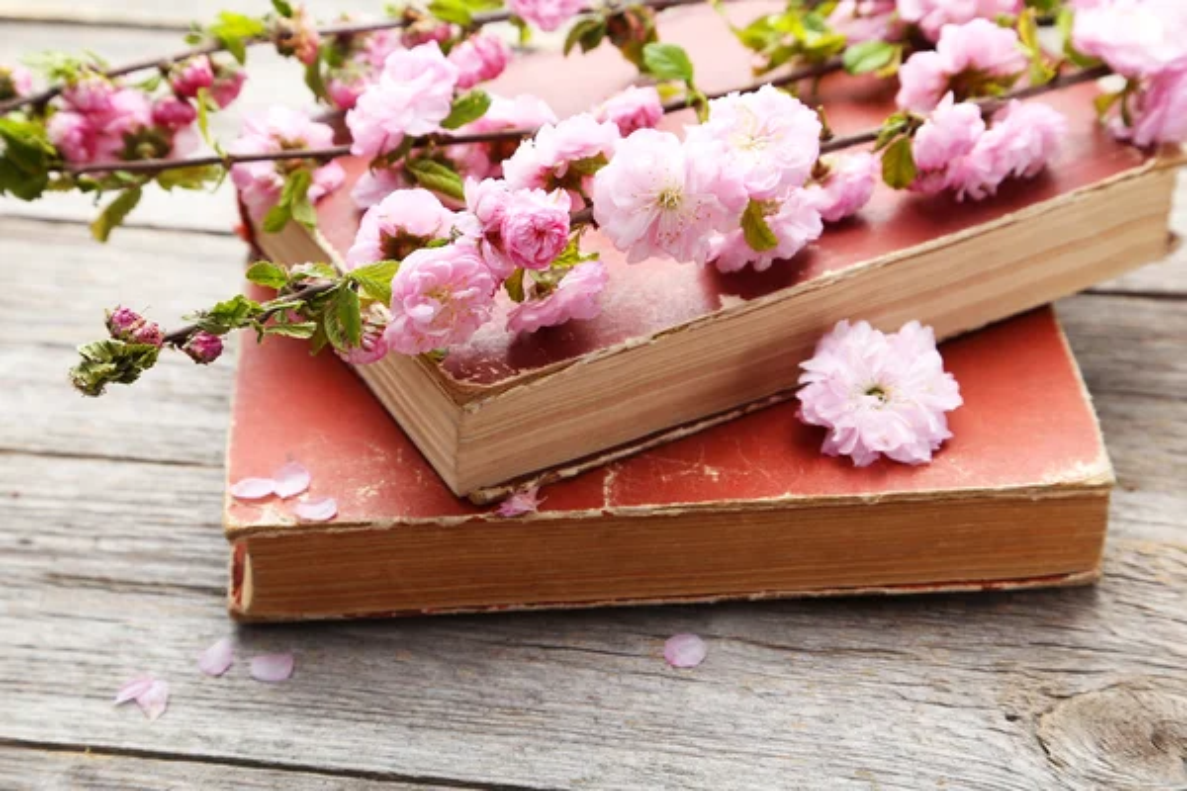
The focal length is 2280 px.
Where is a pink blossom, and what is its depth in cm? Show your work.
Position in the image: (879, 394)
Endpoints: (802, 366), (946, 416)
Size in the image = √((946 − 802)² + (416 − 366)²) = 152 px
Real size ≈ 2.5 cm
Depth = focal length × real size / size in the image = 2280 × 2.5 / 152 = 37.5 cm
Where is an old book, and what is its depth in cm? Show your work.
Position in the image: (671, 505)
Endpoints: (226, 523), (1110, 481)
Size in the image = √((1110 − 226)² + (523 − 481)²) = 885 px
Real size ≈ 14.5 cm
Depth = focal length × real size / size in the image = 2280 × 14.5 / 885 = 37.4 cm
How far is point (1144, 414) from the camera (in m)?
0.413
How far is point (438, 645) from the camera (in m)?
0.377
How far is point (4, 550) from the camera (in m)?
0.393
